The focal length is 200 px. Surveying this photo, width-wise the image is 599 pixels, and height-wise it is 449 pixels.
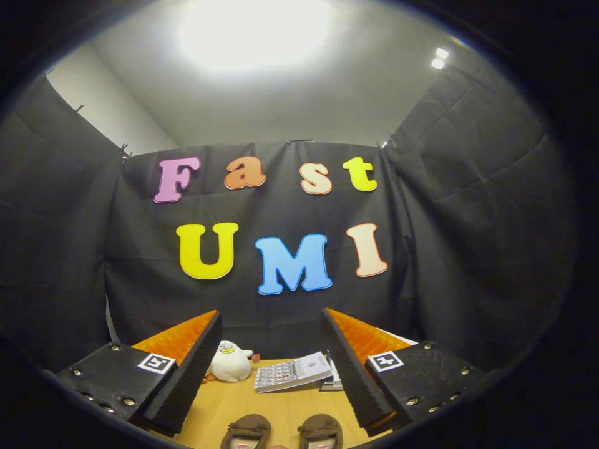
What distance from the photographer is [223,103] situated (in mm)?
1768

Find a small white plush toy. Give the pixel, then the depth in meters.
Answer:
(231, 363), 0.474 meters

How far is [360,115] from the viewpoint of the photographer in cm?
199.3

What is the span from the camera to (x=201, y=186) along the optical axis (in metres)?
1.018

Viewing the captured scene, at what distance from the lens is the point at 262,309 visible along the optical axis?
33.41 inches

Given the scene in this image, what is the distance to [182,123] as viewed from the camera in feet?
6.369

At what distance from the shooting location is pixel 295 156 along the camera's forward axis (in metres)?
1.155

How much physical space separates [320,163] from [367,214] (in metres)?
0.434

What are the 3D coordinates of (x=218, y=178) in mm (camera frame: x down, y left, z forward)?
(-302, 444, 1048)

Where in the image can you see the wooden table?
[241,405]

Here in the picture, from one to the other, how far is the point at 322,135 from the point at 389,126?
0.870 metres

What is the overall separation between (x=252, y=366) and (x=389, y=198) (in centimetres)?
118.6

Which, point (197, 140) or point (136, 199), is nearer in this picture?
point (136, 199)

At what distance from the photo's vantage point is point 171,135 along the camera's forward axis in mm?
2088

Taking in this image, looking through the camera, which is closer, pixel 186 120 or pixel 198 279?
pixel 198 279

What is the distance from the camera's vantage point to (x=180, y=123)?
193.2cm

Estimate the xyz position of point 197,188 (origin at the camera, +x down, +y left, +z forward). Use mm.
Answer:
(-238, 554, 1012)

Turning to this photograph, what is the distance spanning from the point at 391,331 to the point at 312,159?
1.174 meters

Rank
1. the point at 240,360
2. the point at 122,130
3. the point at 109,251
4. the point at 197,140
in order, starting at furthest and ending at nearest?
1. the point at 197,140
2. the point at 122,130
3. the point at 109,251
4. the point at 240,360
